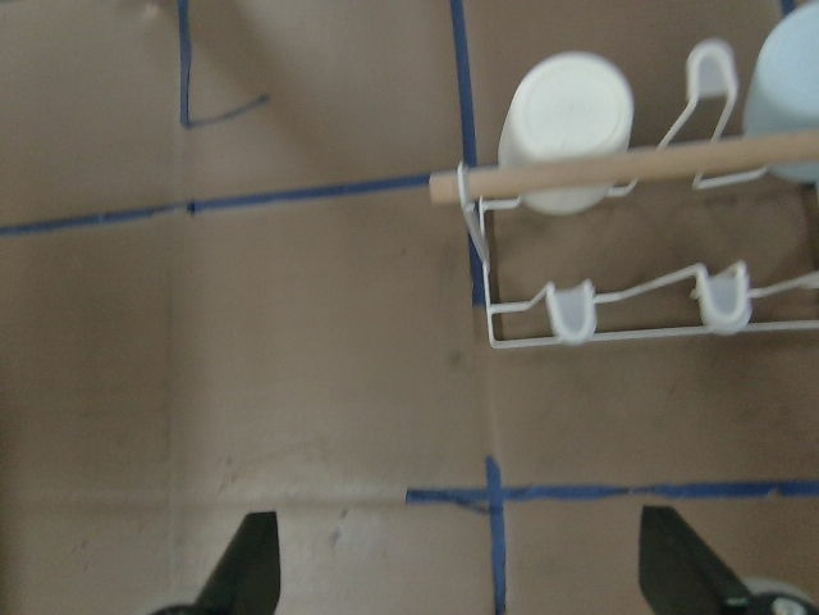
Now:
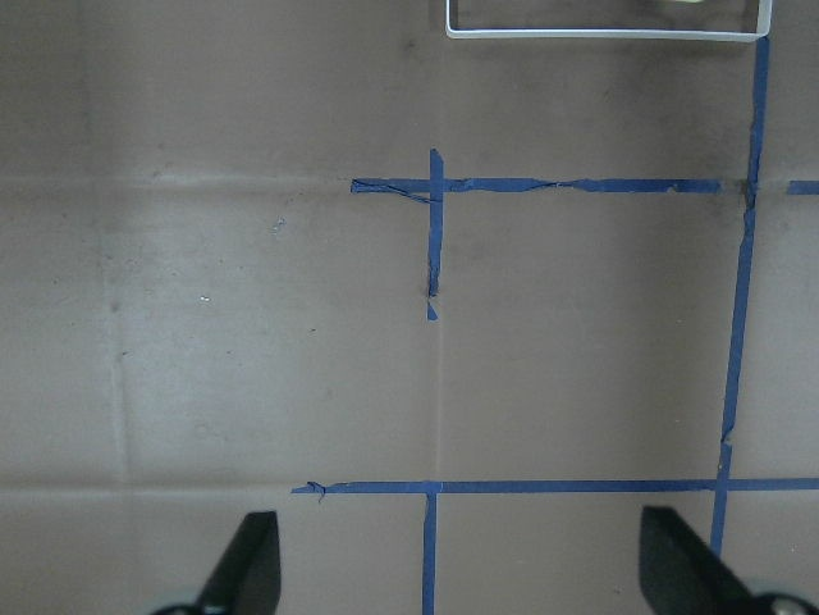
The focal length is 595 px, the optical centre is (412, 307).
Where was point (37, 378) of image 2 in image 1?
out of view
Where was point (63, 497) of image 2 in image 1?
out of view
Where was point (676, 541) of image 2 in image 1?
on the gripper
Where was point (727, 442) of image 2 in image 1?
out of view
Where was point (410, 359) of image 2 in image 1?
out of view
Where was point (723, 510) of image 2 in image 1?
out of view
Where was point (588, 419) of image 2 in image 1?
out of view
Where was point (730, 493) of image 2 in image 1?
out of view
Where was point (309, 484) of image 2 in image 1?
out of view
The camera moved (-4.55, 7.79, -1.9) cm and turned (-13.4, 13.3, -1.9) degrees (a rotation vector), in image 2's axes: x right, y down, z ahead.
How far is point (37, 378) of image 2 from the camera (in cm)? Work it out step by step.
Same point in image 1: out of view, so can't triangulate
Estimated depth ≈ 46.3 cm
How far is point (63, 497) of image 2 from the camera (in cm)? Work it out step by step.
Same point in image 1: out of view, so can't triangulate
Estimated depth ≈ 48.1 cm
